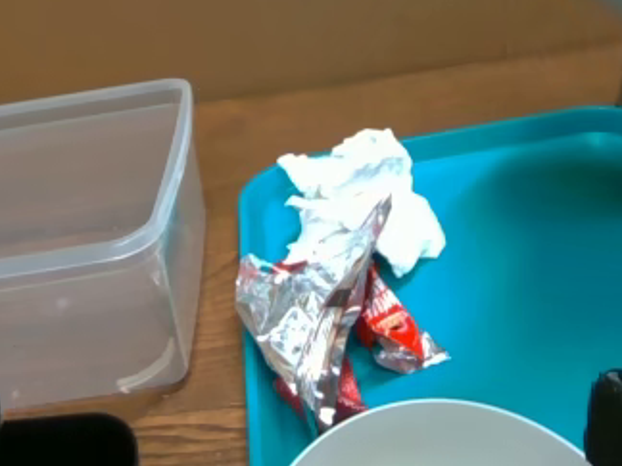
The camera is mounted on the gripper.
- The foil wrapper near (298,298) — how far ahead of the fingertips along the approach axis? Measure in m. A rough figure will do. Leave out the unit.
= 0.16
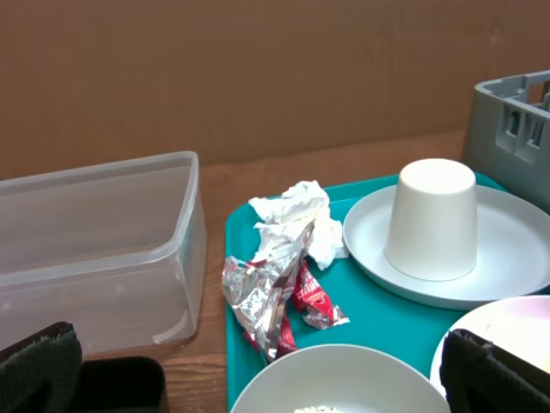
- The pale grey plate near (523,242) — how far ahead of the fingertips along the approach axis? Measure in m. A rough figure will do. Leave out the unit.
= 0.23
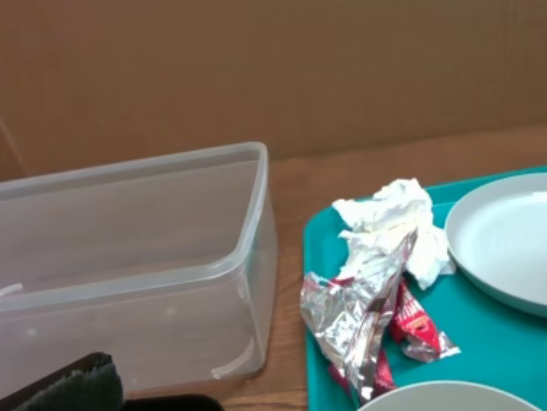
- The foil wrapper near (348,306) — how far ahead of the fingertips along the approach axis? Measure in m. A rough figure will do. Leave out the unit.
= 0.16
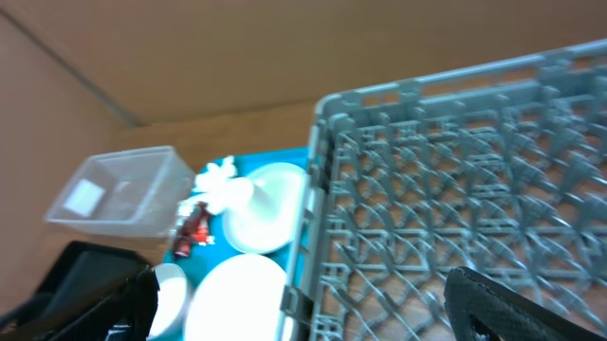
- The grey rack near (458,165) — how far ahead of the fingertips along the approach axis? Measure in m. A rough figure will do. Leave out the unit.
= 0.35
